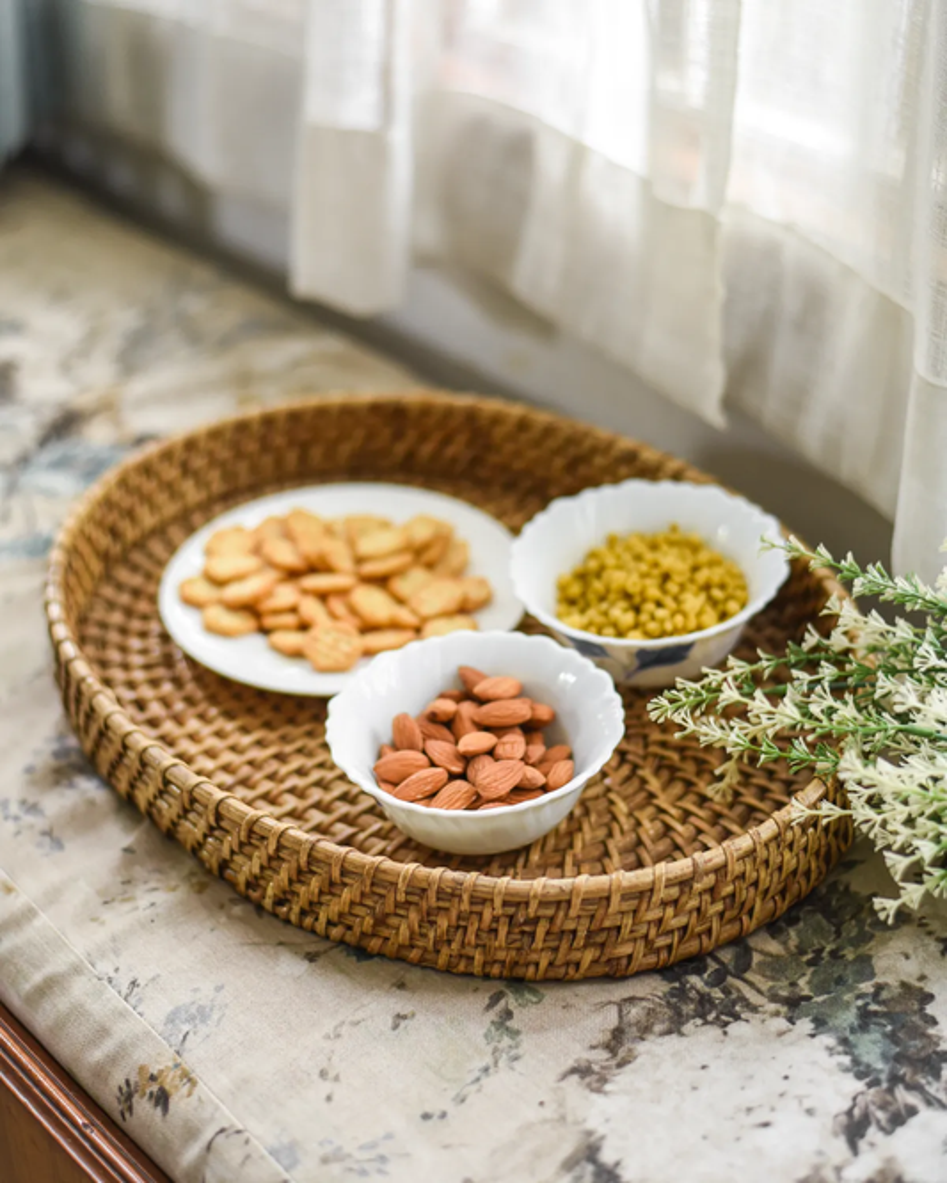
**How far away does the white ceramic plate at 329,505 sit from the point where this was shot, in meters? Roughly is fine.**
Approx. 1.01 meters.

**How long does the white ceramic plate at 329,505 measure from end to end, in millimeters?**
Approx. 167 millimeters.

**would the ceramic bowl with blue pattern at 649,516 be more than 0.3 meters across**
No.

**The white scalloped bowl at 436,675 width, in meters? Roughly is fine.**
Approx. 0.12 meters.

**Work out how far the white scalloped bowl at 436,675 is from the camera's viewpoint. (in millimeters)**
Approx. 844 millimeters.

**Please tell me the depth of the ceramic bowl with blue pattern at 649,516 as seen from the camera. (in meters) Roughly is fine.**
Approx. 0.93 meters.

